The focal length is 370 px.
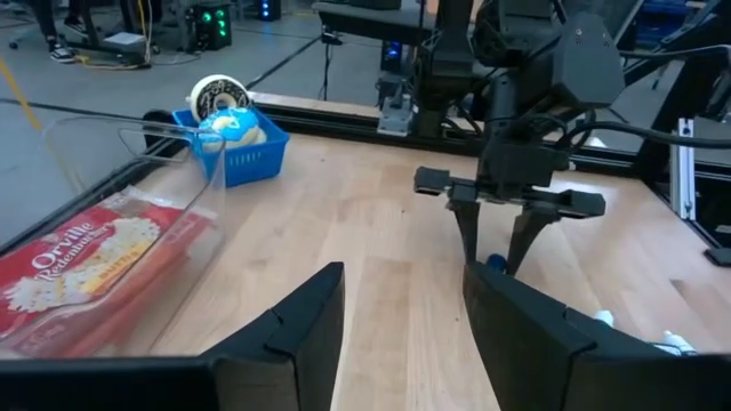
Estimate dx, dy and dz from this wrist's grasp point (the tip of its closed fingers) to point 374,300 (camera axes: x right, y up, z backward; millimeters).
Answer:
(-5, -63, -222)

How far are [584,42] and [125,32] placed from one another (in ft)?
14.916

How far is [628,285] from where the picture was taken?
0.378 m

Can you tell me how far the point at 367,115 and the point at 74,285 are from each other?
0.522 meters

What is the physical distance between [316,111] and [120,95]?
2.926m

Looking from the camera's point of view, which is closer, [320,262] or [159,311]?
[159,311]

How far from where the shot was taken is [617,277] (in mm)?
386

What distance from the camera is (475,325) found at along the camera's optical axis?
0.316 feet

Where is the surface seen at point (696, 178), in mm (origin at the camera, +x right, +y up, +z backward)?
(516, 48, -576)

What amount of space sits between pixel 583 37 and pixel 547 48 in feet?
0.091

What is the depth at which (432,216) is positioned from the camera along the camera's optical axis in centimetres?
45.1

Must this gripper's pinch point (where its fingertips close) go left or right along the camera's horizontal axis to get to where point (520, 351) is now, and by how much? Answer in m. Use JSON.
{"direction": "right", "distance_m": 0.021}

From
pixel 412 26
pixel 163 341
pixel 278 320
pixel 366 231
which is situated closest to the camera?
pixel 278 320

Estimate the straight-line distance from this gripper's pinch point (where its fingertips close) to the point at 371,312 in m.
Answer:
0.224

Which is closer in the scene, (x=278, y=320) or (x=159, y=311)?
(x=278, y=320)

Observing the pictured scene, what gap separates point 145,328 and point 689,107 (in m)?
0.710

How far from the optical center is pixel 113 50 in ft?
11.344

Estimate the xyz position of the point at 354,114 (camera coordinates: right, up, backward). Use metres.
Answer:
(-0.026, 0.175, -0.688)

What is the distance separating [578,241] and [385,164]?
27.3cm

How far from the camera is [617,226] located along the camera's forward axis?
46.9 cm

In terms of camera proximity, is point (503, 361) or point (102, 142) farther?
point (102, 142)

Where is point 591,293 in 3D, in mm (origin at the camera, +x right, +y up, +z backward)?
(220, -84, -363)

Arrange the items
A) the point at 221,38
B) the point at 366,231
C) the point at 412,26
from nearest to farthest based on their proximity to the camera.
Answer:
the point at 366,231
the point at 412,26
the point at 221,38

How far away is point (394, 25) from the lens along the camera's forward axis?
3.006 ft

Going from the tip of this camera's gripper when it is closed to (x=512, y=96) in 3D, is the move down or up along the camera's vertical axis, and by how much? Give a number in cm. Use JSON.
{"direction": "up", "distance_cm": 12.1}

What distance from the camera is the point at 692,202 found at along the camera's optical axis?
0.506 meters

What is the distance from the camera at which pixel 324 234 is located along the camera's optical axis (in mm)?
403
